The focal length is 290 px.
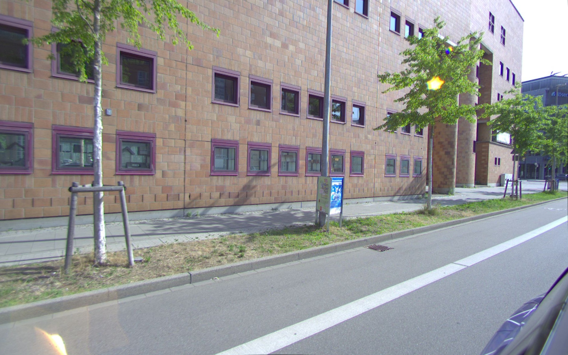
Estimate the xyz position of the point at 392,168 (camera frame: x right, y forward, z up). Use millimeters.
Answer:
(5346, 14035, 250)

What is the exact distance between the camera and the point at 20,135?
20.2 feet

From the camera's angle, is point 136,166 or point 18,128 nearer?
point 18,128

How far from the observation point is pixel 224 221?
7.45 metres

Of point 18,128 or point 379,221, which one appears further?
point 379,221

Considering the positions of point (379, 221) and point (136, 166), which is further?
point (379, 221)

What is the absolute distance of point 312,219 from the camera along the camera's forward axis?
8.21 m

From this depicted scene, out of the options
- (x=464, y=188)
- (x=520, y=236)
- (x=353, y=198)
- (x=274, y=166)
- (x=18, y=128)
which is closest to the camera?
(x=18, y=128)

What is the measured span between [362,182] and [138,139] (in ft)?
28.7

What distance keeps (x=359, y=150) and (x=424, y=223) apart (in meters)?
4.58

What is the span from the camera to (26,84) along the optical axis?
19.7 feet

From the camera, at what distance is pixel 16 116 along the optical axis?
5945mm

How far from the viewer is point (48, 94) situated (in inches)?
245

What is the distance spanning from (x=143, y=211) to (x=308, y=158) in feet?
18.6

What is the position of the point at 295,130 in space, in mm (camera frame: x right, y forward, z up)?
(552, 10214, 1452)

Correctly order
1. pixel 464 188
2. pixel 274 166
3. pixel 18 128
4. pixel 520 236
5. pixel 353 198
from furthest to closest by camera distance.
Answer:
pixel 464 188 > pixel 353 198 > pixel 274 166 > pixel 520 236 > pixel 18 128

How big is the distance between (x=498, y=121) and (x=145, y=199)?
62.1 ft

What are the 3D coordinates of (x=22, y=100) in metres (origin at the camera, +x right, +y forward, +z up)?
(-5.25, 5.99, 1.45)

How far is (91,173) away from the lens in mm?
6713

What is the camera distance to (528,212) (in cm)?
1192

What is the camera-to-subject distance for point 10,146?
605cm

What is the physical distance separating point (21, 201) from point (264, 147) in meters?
6.06

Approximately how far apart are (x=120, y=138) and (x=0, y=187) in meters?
2.36
